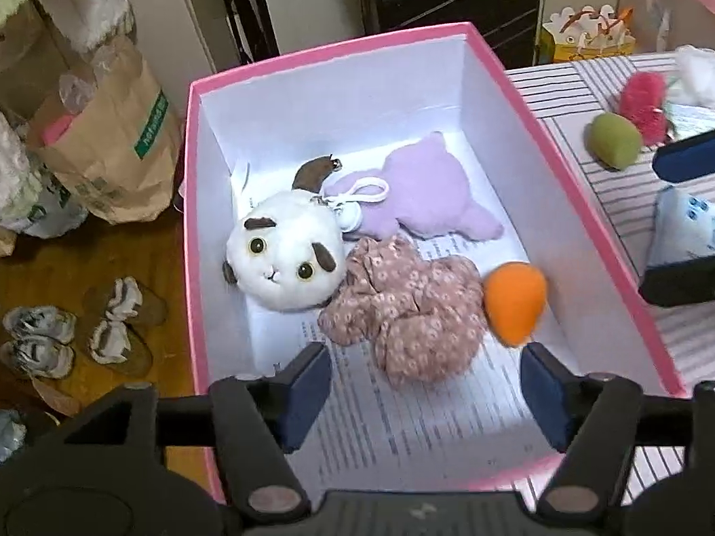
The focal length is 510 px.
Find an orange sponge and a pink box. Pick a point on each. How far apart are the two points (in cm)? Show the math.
Orange sponge: at (513, 300), depth ≈ 30.3 cm
Pink box: at (573, 269), depth ≈ 27.9 cm
Gap in the image plane ≈ 3.6 cm
Depth gap = 30.3 - 27.9 = 2.4 cm
Total distance = √(gap in the image plane² + depth gap²) = √(3.6² + 2.4²) = 4.3 cm
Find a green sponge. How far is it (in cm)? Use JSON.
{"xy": [614, 140], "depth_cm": 38.2}
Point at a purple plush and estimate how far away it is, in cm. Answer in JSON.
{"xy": [427, 197], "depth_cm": 34.8}
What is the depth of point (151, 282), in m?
1.103
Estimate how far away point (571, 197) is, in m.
0.262
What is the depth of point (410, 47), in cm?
34.2
